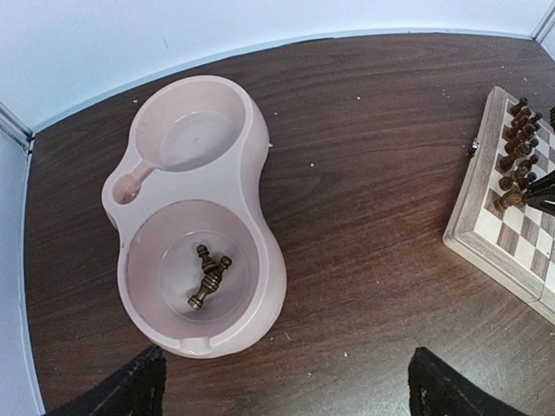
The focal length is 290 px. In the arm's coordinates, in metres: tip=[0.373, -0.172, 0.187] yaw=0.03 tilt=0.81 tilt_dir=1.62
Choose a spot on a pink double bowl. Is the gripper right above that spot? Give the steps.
Pink double bowl: at (179, 192)
Going straight down, the gripper lands at: (290, 343)
Error right in the image ≈ -0.100 m
Error up in the image ≈ 0.128 m
Image right, in the arm's axes = (cos(yaw), sin(yaw)) = (cos(0.03), sin(0.03)) = (1.000, 0.030)
Image up, in the arm's axes = (-sin(yaw), cos(yaw)) = (-0.030, 1.000)
Move = error right · image right + error up · image up = -0.100 · (1.000, 0.030) + 0.128 · (-0.030, 1.000) = (-0.104, 0.125) m
New position = tip + move = (0.373, -0.172) + (-0.104, 0.125) = (0.269, -0.047) m
Distance to move = √((-0.104)² + 0.125²) = 0.163 m
Lined up (within 0.02 m)? 0.163 ≥ 0.02, so no
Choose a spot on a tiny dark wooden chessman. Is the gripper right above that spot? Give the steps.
Tiny dark wooden chessman: at (212, 269)
Going straight down, the gripper lands at: (290, 343)
Error right in the image ≈ -0.073 m
Error up in the image ≈ 0.067 m
Image right, in the arm's axes = (cos(yaw), sin(yaw)) = (cos(0.03), sin(0.03)) = (1.000, 0.030)
Image up, in the arm's axes = (-sin(yaw), cos(yaw)) = (-0.030, 1.000)
Move = error right · image right + error up · image up = -0.073 · (1.000, 0.030) + 0.067 · (-0.030, 1.000) = (-0.075, 0.065) m
New position = tip + move = (0.373, -0.172) + (-0.075, 0.065) = (0.298, -0.107) m
Distance to move = √((-0.075)² + 0.065²) = 0.099 m
Lined up (within 0.02 m)? 0.099 ≥ 0.02, so no
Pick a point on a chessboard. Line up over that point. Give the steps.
Chessboard: at (509, 244)
Going straight down, the gripper lands at: (290, 343)
Error right in the image ≈ 0.244 m
Error up in the image ≈ 0.085 m
Image right, in the arm's axes = (cos(yaw), sin(yaw)) = (cos(0.03), sin(0.03)) = (1.000, 0.030)
Image up, in the arm's axes = (-sin(yaw), cos(yaw)) = (-0.030, 1.000)
Move = error right · image right + error up · image up = 0.244 · (1.000, 0.030) + 0.085 · (-0.030, 1.000) = (0.241, 0.092) m
New position = tip + move = (0.373, -0.172) + (0.241, 0.092) = (0.614, -0.080) m
Distance to move = √(0.241² + 0.092²) = 0.258 m
Already lined up (within 0.02 m)? 0.258 ≥ 0.02, so no
